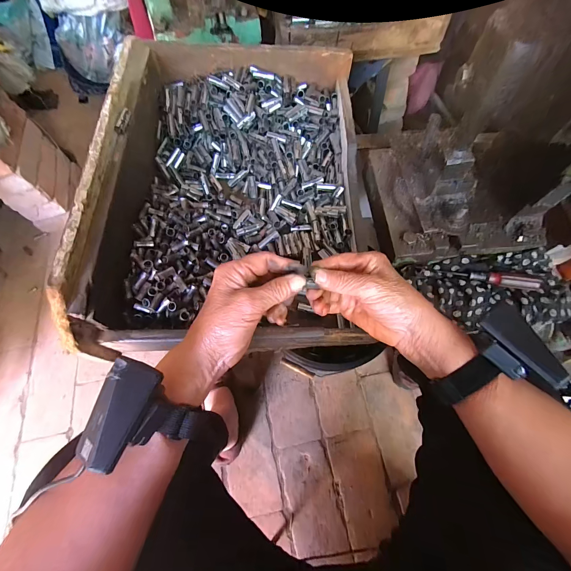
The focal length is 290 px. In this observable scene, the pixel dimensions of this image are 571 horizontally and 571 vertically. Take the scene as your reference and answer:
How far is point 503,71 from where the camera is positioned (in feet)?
0.866

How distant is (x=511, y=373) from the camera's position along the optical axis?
23.4 cm

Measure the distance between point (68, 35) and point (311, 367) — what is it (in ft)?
4.541

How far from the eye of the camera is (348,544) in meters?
0.604

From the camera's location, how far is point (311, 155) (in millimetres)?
488

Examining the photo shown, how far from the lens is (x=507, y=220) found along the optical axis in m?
0.411

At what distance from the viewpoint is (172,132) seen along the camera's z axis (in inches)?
18.92

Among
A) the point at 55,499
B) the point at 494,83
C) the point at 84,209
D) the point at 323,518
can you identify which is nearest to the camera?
the point at 55,499

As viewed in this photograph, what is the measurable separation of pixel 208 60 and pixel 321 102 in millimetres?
206

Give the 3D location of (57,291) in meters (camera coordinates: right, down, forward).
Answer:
(-0.222, 0.005, 0.283)

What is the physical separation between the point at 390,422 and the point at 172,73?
2.793 feet

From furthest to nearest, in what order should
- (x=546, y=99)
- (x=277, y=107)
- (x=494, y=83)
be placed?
(x=277, y=107)
(x=494, y=83)
(x=546, y=99)

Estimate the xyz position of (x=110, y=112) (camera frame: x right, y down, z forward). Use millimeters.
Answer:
(-230, -227, 382)

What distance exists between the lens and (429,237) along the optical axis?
1.346 feet

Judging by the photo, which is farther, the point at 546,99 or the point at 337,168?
the point at 337,168

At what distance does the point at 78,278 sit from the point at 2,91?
2.743 feet

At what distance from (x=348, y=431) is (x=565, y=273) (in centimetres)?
65.1

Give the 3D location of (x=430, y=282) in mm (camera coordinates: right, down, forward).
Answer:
(208, -4, 416)

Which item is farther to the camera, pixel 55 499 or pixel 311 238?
pixel 311 238

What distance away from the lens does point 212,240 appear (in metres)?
0.436

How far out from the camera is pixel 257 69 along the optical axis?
49.6 cm

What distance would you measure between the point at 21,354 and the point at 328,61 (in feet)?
3.208

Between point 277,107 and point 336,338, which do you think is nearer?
point 336,338
